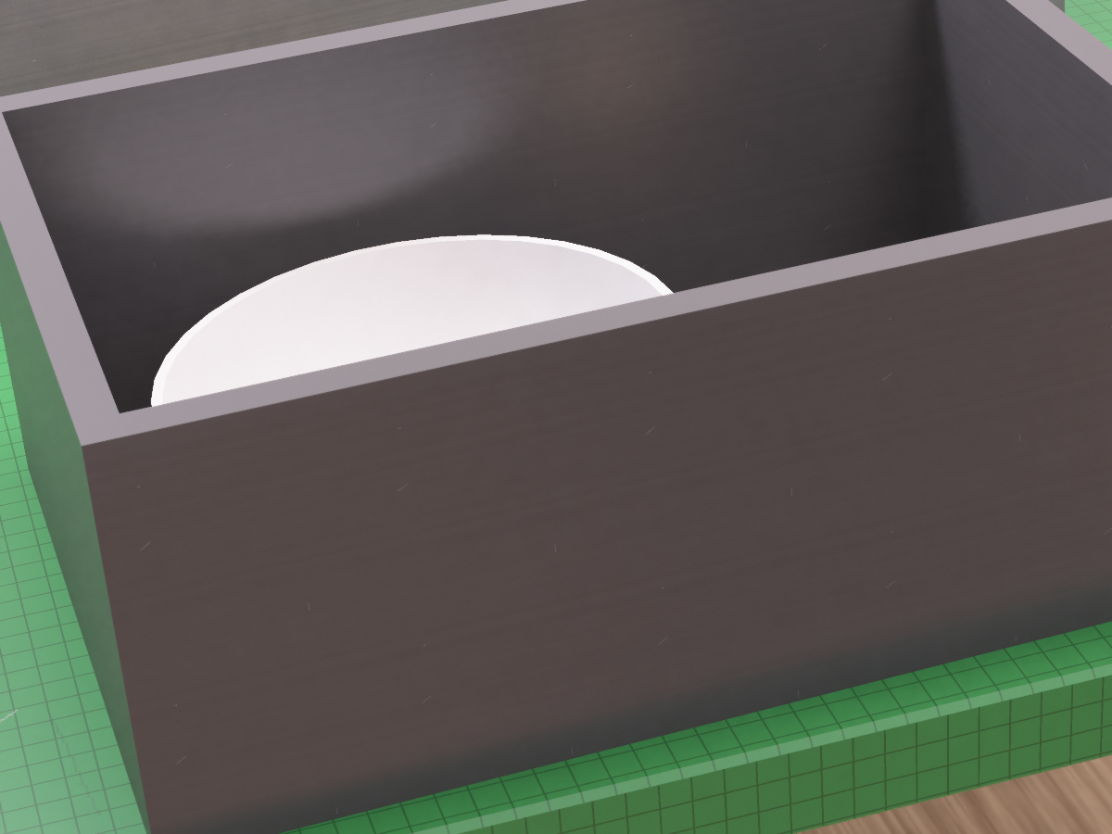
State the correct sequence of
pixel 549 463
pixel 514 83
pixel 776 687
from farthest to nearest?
1. pixel 514 83
2. pixel 776 687
3. pixel 549 463

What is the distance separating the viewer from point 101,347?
85.0cm

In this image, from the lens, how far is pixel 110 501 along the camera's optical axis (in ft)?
2.151

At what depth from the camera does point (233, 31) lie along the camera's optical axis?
0.961 metres

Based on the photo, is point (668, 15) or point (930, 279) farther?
point (668, 15)

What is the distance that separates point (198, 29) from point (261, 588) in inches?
12.88

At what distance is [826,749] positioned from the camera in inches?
28.92

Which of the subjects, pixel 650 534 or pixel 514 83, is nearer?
pixel 650 534

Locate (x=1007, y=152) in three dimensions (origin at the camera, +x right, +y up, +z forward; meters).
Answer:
(0.132, 0.077, 0.846)

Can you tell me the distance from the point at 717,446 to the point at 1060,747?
0.441ft

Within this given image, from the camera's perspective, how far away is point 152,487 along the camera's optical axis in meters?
0.657

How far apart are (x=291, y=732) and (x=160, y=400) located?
0.120m

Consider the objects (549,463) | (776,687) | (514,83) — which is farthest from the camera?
(514,83)

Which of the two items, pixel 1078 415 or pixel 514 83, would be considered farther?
pixel 514 83

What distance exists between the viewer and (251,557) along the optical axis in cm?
67.4

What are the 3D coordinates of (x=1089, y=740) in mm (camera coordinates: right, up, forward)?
(140, -85, 759)

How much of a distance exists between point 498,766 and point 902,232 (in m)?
0.271

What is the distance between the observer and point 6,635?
798 mm

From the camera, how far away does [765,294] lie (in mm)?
685

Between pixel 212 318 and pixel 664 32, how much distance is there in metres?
0.160

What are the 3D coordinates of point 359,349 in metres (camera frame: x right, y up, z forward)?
(-0.057, 0.020, 0.845)

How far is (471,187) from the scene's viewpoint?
863 millimetres

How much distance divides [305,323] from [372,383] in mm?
181
